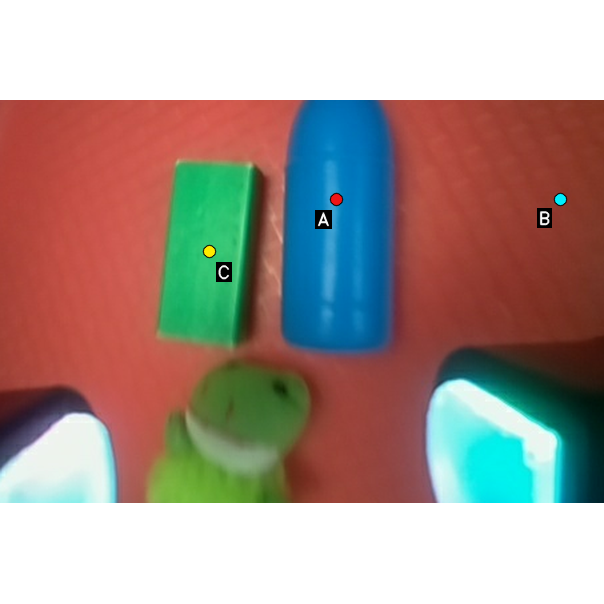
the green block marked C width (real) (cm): 2.8
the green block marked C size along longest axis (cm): 5.7
